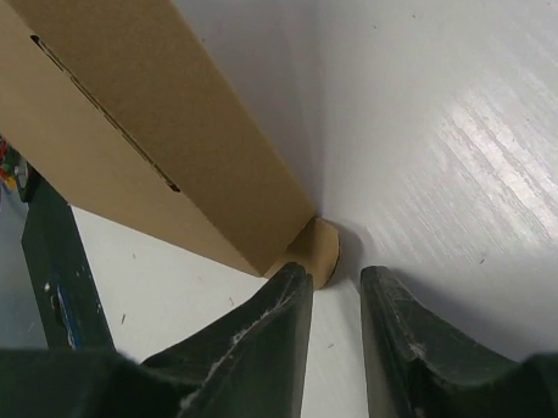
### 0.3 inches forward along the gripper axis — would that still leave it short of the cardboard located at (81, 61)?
yes

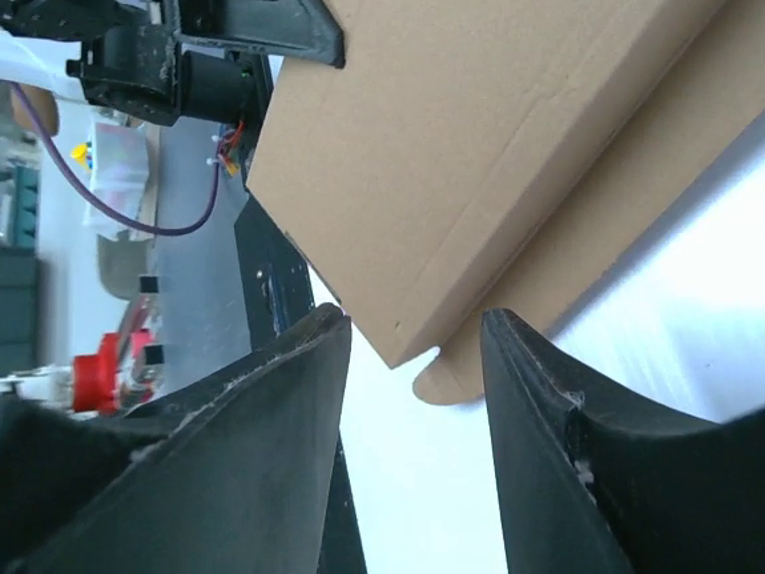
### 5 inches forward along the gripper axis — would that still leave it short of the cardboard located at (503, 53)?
no

